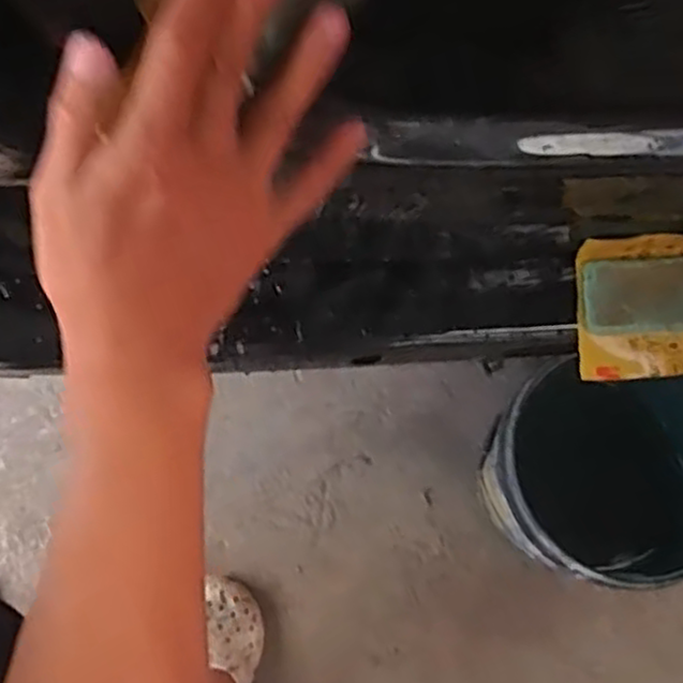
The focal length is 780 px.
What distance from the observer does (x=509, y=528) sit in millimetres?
1107

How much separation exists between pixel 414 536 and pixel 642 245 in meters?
0.71

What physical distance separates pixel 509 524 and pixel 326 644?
0.34m

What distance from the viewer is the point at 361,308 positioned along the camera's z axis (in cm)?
66.6

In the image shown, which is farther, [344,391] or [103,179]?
[344,391]

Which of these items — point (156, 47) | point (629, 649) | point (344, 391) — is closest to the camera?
point (156, 47)

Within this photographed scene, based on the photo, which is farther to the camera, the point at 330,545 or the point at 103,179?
the point at 330,545

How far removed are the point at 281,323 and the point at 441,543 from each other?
693 millimetres

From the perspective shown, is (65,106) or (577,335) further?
(577,335)

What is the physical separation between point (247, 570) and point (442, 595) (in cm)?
30.2

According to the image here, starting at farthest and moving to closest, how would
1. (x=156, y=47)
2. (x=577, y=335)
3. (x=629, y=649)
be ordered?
(x=629, y=649)
(x=577, y=335)
(x=156, y=47)

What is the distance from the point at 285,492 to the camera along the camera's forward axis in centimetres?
124.7

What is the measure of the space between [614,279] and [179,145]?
0.43m

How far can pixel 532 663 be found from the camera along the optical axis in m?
1.14

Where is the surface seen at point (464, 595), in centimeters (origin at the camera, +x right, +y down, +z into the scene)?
(18.7, 38.5, 118.1)

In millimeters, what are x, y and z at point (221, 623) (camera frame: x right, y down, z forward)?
(-175, 411, 1143)

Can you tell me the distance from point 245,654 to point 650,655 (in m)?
0.61

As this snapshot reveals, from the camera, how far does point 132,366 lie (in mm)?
306

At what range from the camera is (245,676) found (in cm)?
113.2

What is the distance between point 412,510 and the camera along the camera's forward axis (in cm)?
120.7

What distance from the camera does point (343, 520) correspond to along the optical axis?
1.22 meters

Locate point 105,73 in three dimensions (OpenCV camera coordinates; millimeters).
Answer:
(-88, -100, 292)

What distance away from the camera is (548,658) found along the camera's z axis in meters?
1.14
